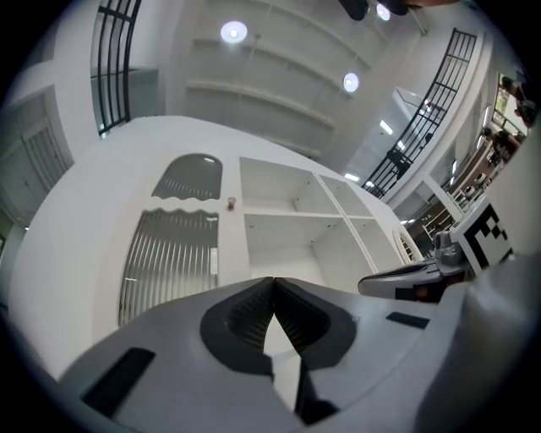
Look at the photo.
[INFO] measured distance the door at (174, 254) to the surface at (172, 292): 0.068 m
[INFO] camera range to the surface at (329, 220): 0.452 m
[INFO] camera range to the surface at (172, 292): 0.164 m
